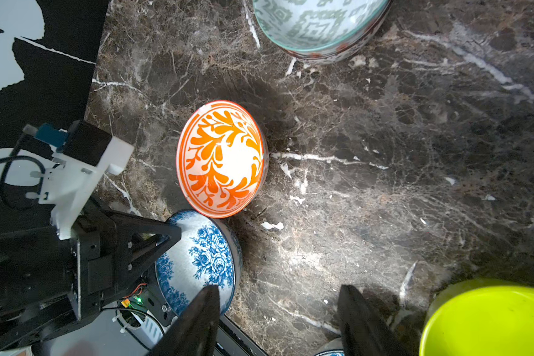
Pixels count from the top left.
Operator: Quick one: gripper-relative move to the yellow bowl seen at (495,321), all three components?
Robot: 0.17 metres to the right, 0.08 metres down and 0.04 metres forward
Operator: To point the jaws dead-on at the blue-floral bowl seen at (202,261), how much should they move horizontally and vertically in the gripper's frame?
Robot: 0.10 metres to the left and 0.13 metres down
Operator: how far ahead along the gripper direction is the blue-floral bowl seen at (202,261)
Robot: 0.14 metres
